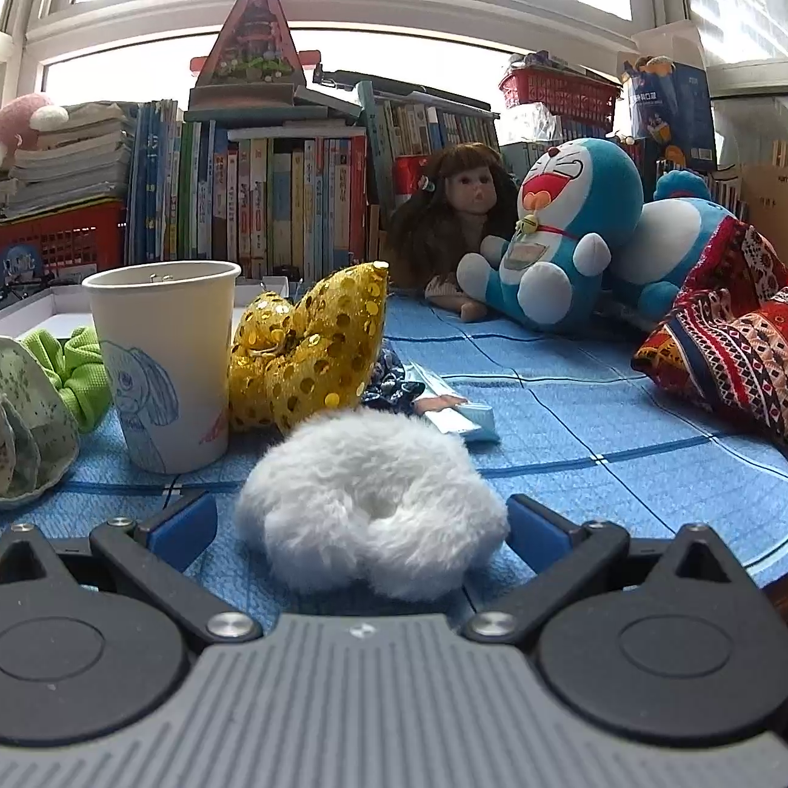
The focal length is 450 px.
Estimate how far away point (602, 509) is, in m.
0.181
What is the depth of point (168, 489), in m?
0.182
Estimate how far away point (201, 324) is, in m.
0.176
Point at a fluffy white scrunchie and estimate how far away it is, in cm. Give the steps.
Pixel: (373, 516)
Edge pixels: (239, 494), (507, 513)
Span in pixels = sqrt((507 - 239)**2 + (513 - 494)**2) = 269 px
Real span ~ 8.9 cm
Depth = focal length * real span / span in pixels = 450 * 8.9 / 269 = 14.9 cm
